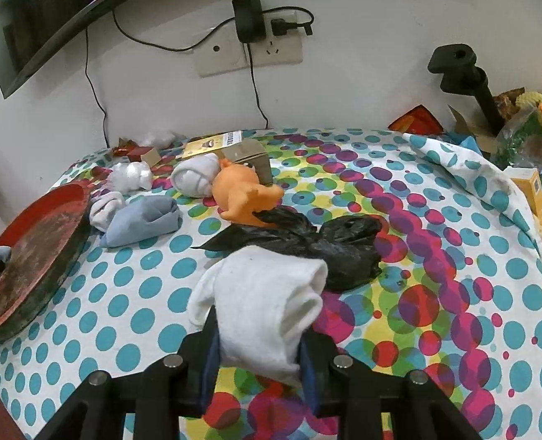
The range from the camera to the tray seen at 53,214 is 362 millimeters.
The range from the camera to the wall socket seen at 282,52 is 324 millimeters.
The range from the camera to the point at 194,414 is 57 millimeters.
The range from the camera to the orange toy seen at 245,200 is 204 millimeters.
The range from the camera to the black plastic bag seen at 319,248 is 167 millimeters.
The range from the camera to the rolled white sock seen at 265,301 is 93 millimeters.
